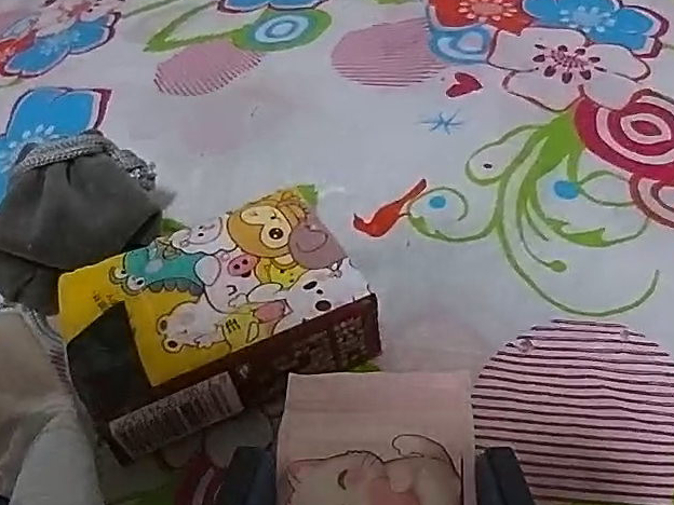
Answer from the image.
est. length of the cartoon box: 2.8 inches
